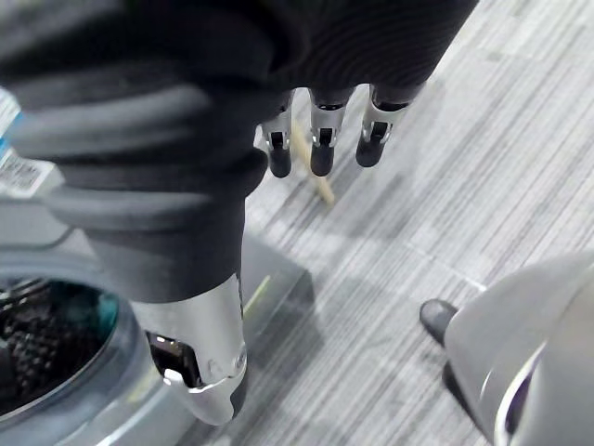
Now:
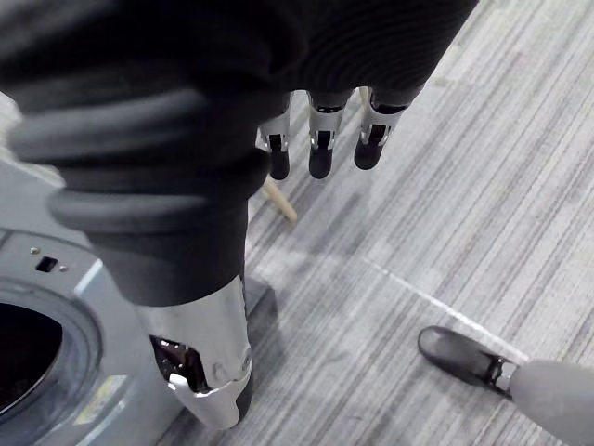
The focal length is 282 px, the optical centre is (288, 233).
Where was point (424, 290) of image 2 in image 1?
[472, 277]
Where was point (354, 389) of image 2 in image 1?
[395, 374]
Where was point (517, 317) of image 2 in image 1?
hidden
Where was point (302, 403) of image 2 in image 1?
[341, 385]
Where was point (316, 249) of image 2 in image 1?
[355, 232]
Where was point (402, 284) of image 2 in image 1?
[448, 270]
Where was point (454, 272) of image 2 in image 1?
[506, 260]
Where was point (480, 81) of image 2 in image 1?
[537, 55]
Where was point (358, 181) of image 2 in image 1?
[401, 162]
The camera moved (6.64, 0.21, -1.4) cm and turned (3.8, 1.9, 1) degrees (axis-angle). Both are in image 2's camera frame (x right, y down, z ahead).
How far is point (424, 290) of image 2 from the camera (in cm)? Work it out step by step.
In image 1: (472, 277)
Lens distortion: small
Without the rotation = (472, 277) rotated by (-3.8, -1.9, -1) degrees = (462, 292)
Parallax in x = 462 - 424 = 38 px
Pixels from centre = 462 - 288 = 174 px
Depth = (focal length * move right - pixels from centre * move ahead) / parallax = (282 * 6.64 - 174 * (-1.4)) / 38 = (1872.48 - (-243.6)) / 38 = 2116.08 / 38 = 55.7 cm
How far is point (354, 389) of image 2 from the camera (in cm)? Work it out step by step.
In image 1: (395, 374)
Lens distortion: small
Without the rotation = (395, 374) rotated by (-3.8, -1.9, -1) degrees = (391, 394)
Parallax in x = 391 - 354 = 37 px
Pixels from centre = 391 - 288 = 103 px
Depth = (focal length * move right - pixels from centre * move ahead) / parallax = (282 * 6.64 - 103 * (-1.4)) / 37 = (1872.48 - (-144.2)) / 37 = 2016.68 / 37 = 54.5 cm
